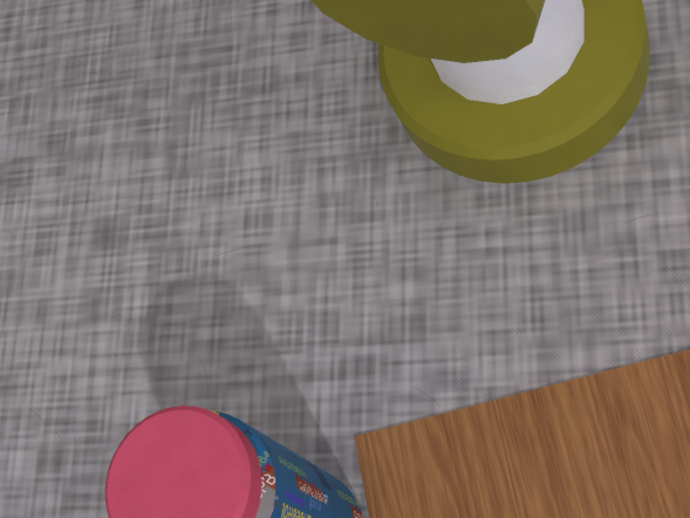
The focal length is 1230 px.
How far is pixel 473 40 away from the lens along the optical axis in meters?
0.472

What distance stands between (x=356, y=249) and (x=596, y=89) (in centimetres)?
13.5

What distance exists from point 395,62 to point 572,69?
0.083 meters

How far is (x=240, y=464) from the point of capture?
425 mm

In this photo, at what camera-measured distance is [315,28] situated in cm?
64.6

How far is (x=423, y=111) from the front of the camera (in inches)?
22.44

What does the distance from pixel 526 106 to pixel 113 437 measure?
25.3 cm

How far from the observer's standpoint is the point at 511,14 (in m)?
0.443

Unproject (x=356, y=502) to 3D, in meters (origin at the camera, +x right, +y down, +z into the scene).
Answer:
(0.005, 0.107, 0.545)

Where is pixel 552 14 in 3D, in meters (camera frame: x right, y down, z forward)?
(0.085, -0.101, 0.512)

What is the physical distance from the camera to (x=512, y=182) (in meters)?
0.578

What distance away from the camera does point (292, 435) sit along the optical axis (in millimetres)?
573

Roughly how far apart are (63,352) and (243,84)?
0.167m

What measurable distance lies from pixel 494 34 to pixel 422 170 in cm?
14.5

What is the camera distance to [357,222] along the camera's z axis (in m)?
0.600

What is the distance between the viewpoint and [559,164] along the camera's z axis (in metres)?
0.566

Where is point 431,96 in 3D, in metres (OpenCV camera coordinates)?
(0.040, -0.075, 0.571)
